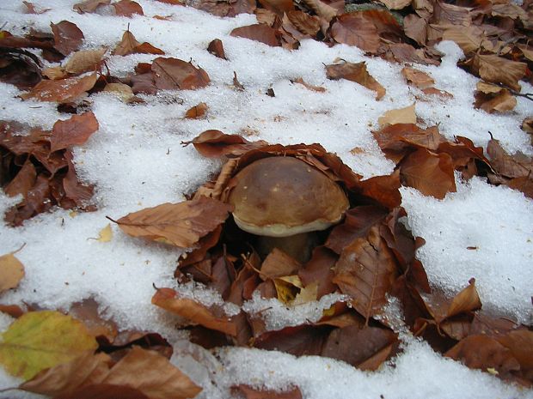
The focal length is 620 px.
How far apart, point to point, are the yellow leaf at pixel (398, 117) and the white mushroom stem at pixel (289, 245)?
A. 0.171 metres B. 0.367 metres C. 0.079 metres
A. 0.171 metres
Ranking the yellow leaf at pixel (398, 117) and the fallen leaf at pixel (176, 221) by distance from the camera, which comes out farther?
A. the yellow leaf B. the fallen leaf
A. the yellow leaf
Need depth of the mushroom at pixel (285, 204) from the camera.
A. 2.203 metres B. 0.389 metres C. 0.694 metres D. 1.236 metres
B. 0.389 metres
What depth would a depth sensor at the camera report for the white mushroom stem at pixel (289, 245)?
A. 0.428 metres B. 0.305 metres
A. 0.428 metres
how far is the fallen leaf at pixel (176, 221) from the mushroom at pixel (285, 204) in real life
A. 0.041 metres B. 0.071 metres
B. 0.071 metres
